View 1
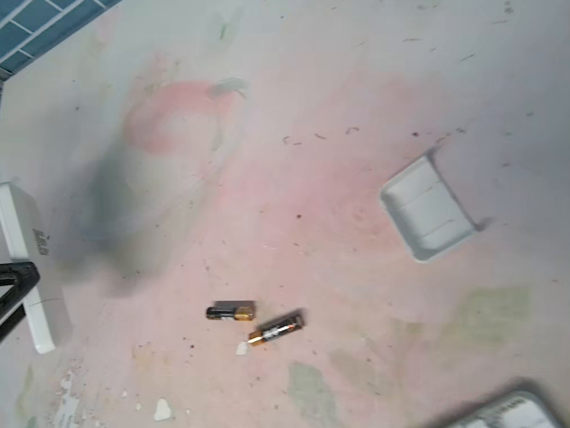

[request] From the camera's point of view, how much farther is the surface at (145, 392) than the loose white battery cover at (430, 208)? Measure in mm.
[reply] by 86 mm
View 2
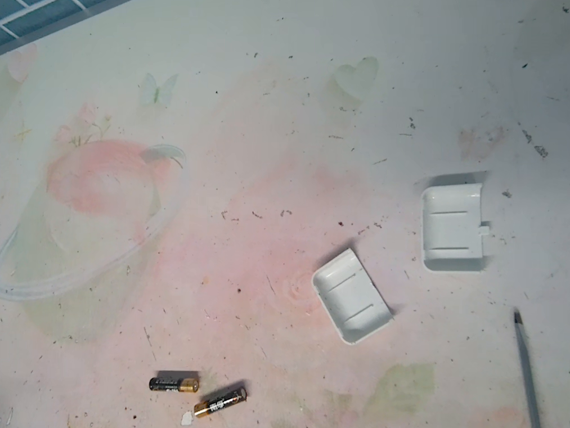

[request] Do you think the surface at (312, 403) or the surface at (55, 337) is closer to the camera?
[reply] That would be the surface at (312, 403).
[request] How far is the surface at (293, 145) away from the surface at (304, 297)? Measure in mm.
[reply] That's roughly 117 mm.
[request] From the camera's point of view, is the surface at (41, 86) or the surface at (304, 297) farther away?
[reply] The surface at (41, 86) lies farther out.
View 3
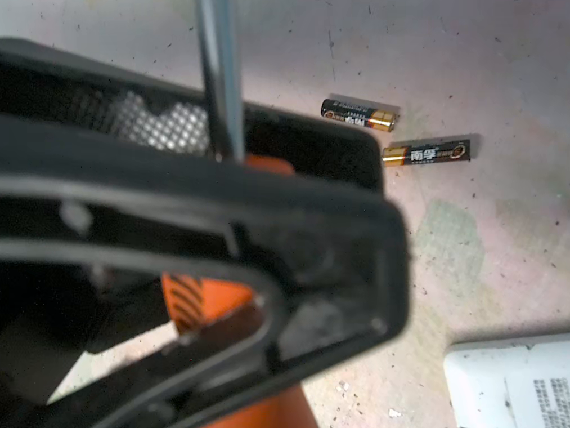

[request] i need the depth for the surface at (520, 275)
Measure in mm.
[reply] That's 203 mm.
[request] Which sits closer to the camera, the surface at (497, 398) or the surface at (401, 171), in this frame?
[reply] Closer: the surface at (497, 398)
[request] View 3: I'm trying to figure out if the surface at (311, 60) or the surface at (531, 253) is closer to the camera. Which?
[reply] Looks like the surface at (531, 253).
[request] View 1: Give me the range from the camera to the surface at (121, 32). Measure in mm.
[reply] The depth is 494 mm.
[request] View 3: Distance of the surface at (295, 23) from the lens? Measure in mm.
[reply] I'd estimate 261 mm.
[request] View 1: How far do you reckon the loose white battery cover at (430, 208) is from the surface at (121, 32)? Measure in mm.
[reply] 448 mm
